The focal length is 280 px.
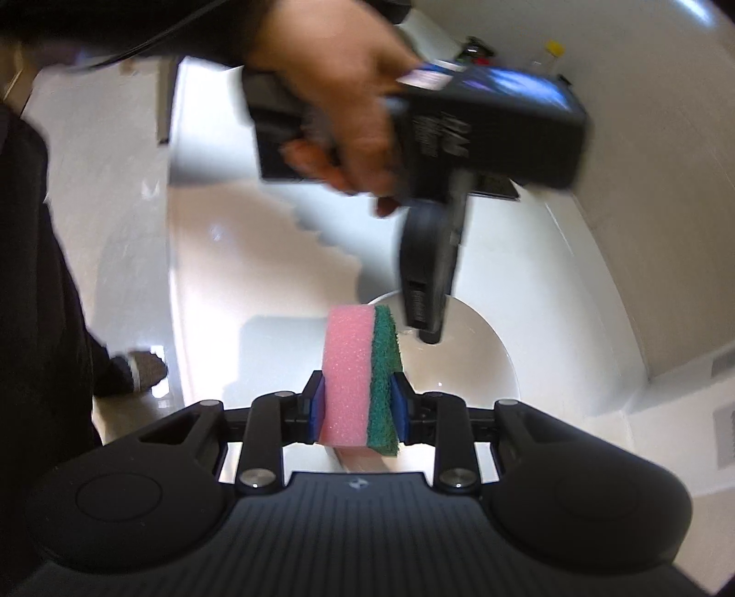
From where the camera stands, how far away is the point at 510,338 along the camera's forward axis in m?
0.308

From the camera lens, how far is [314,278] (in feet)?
0.791

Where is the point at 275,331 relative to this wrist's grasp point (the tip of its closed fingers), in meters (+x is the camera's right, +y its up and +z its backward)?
(-0.061, 0.017, -0.083)

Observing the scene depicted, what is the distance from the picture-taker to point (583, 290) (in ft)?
1.394

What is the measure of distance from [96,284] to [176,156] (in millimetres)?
888

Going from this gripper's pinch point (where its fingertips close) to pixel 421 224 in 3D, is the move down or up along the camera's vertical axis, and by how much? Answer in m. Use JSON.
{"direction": "up", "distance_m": 0.067}

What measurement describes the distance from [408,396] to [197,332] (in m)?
0.152

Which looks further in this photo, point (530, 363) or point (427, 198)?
point (530, 363)

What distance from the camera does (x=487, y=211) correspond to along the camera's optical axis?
14.93 inches

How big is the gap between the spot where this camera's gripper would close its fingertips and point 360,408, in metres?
0.010

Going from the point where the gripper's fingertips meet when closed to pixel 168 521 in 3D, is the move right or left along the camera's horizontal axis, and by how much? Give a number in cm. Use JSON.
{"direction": "left", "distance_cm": 3.7}

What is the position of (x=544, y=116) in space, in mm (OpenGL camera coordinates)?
(59, 60, -73)

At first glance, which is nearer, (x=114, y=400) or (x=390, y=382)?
(x=390, y=382)

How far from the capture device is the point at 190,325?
189 mm

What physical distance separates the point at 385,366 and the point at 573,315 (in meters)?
0.394

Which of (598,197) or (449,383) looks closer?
(449,383)

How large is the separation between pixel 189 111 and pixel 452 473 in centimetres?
37.9

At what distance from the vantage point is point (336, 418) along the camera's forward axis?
13.1cm

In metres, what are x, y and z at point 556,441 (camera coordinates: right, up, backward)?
(0.056, -0.039, -0.069)

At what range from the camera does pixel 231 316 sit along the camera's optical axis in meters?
0.203

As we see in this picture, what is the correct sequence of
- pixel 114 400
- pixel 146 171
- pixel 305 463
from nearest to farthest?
pixel 305 463, pixel 114 400, pixel 146 171

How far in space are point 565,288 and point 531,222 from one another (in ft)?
0.376

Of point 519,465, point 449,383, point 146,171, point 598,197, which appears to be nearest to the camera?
point 519,465

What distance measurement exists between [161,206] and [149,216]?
59 millimetres

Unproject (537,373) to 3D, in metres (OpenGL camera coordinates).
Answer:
(0.203, -0.079, -0.307)

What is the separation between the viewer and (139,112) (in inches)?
40.27

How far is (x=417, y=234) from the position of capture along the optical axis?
0.114 meters
